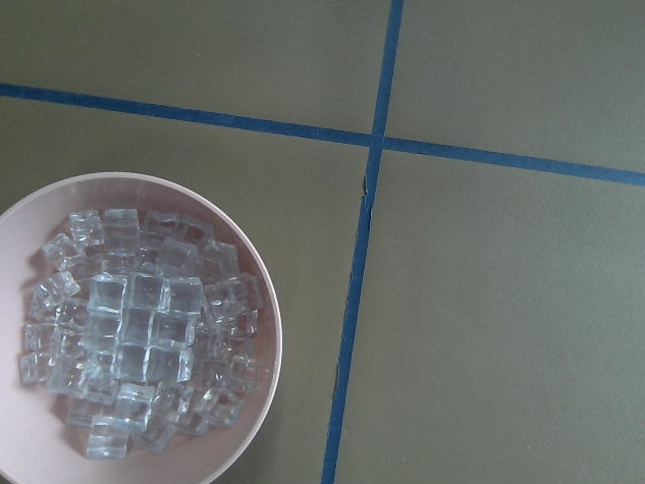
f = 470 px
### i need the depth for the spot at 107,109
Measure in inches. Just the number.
15.1

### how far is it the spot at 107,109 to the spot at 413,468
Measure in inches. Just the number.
14.9

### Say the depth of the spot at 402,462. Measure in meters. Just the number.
0.372

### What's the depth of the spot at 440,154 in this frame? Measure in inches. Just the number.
14.9

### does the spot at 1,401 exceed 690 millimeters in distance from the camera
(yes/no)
no

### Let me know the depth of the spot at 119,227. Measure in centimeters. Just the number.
32.9

